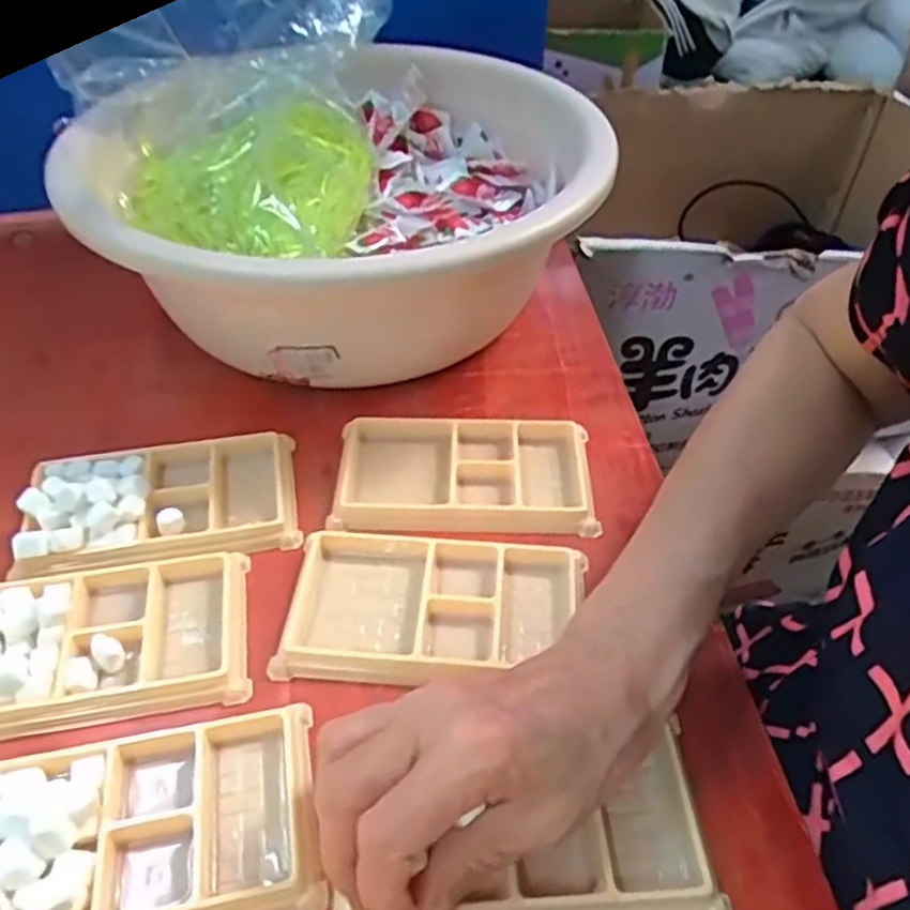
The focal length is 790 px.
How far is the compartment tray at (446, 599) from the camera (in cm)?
36.7
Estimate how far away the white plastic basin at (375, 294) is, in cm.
49.4
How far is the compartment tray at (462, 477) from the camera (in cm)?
42.3
